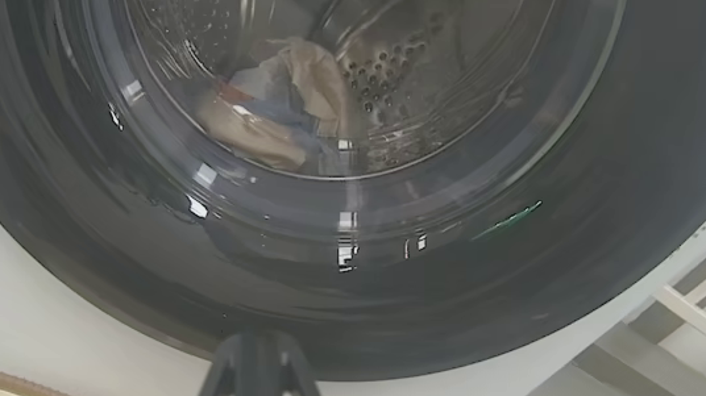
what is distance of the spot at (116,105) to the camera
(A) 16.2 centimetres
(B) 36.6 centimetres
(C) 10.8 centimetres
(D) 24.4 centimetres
B
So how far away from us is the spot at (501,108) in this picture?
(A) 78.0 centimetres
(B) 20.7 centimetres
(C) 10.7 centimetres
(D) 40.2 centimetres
D
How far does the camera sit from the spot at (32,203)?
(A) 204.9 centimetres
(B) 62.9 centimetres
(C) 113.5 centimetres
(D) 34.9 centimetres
D
